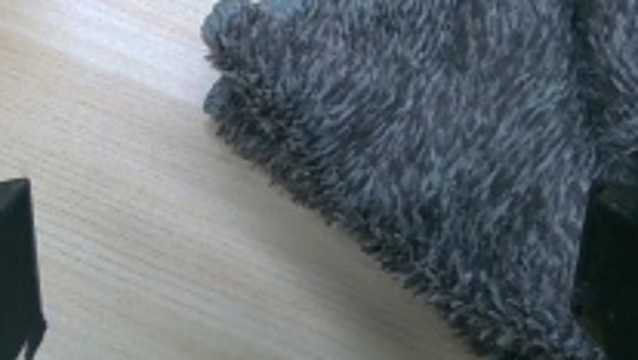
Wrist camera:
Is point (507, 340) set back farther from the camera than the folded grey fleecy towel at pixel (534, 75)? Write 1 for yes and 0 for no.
0
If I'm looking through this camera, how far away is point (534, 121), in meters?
About 0.15 meters from the camera.
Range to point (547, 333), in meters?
Point (547, 333) sits about 0.13 meters away.
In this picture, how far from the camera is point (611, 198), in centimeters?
I'd estimate 9 centimeters.
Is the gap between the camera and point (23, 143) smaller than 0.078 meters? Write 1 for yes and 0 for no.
0
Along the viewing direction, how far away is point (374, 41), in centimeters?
Depth: 17 centimeters.
